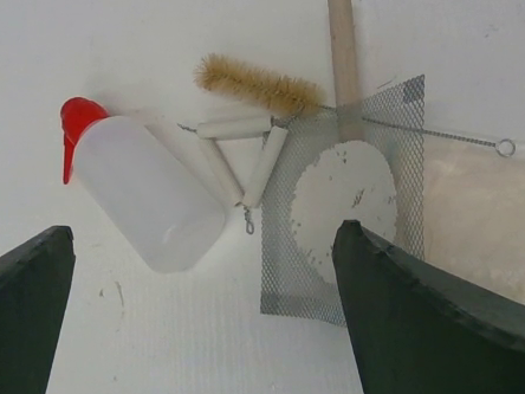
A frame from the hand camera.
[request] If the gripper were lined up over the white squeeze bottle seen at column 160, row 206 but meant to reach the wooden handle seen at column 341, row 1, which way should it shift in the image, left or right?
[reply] right
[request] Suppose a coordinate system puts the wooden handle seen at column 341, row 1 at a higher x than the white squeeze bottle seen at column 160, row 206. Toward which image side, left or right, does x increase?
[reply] right
